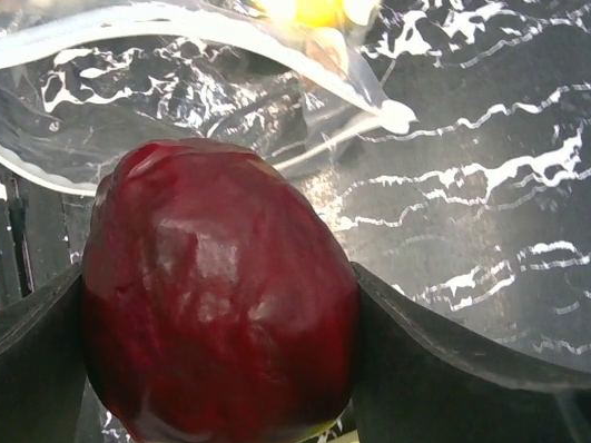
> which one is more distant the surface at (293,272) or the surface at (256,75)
the surface at (256,75)
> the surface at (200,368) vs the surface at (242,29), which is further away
the surface at (242,29)
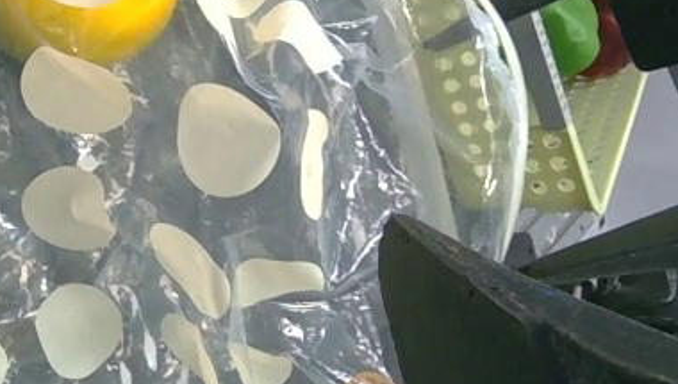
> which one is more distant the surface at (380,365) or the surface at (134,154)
the surface at (380,365)
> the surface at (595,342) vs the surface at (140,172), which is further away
the surface at (140,172)
